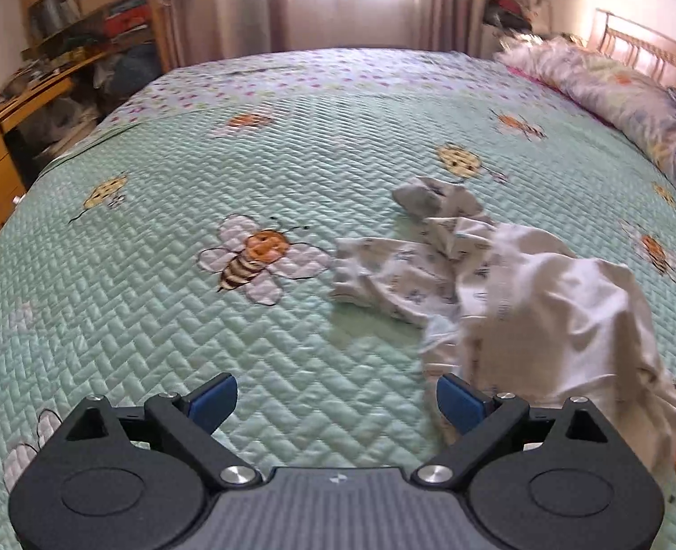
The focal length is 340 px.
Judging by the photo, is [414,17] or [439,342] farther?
[414,17]

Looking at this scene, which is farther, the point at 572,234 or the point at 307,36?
the point at 307,36

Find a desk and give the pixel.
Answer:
(28, 99)

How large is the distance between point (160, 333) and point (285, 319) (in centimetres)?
11.8

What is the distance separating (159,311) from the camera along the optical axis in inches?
11.47

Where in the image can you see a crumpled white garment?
[536,297]

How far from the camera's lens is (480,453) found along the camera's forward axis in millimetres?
65

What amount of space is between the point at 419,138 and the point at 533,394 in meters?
0.459

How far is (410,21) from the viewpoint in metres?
1.723

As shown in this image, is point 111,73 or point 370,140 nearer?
point 370,140

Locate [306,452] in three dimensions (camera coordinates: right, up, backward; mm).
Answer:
(-22, -119, -205)

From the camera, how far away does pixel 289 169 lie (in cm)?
45.7

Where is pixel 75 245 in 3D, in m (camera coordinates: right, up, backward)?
(-0.372, 0.050, -0.371)

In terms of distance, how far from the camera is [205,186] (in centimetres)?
43.7

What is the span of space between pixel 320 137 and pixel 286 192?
17.2 cm

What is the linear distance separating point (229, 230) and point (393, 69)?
2.797 ft

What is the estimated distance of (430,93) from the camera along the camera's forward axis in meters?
0.725

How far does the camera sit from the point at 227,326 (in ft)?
0.914

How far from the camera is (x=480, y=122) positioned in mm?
600

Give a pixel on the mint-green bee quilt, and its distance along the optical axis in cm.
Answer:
(244,176), 44.9 cm
